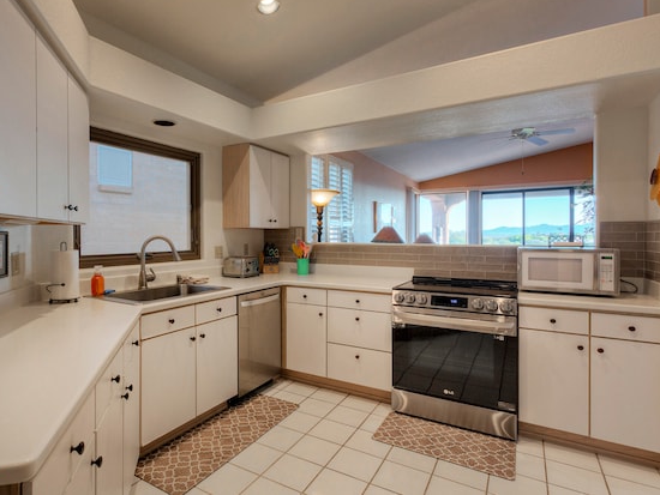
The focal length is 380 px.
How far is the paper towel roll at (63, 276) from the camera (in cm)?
212.7
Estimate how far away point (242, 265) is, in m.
3.430
